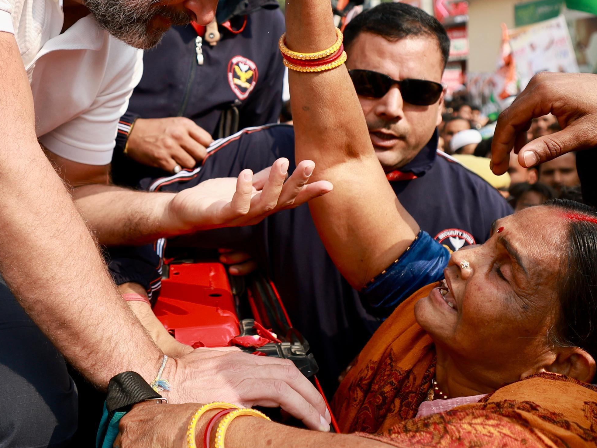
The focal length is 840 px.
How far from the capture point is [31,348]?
157 centimetres

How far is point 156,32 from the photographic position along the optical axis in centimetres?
179

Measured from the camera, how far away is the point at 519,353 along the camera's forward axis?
5.62ft

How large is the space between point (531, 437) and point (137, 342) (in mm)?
663

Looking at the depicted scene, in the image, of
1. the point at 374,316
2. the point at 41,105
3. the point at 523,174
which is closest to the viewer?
the point at 41,105

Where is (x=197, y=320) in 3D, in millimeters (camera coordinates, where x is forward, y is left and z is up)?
(1978, 238, -224)

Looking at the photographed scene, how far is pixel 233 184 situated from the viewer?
6.95ft

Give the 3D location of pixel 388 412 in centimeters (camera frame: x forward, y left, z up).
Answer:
(186, -18, -40)

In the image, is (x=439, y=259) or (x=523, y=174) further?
(x=523, y=174)

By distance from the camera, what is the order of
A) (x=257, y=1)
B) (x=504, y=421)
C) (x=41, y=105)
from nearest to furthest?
(x=504, y=421) < (x=41, y=105) < (x=257, y=1)

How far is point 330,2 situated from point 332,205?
518 millimetres

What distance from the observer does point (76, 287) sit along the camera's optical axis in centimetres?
143

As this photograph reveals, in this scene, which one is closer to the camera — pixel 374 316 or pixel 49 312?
pixel 49 312

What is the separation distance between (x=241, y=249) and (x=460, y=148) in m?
5.50

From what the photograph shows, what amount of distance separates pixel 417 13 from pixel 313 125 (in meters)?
1.03

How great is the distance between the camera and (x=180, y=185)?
9.07 ft

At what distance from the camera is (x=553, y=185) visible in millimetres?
4956

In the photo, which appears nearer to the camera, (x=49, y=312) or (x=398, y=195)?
(x=49, y=312)

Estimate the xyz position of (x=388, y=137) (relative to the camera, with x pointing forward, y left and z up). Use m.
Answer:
(2.92, -0.30, 0.30)

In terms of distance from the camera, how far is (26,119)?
142cm

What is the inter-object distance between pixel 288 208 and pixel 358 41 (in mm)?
966

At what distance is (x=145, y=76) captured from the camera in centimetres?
339

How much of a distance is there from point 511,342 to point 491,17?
21.6 metres
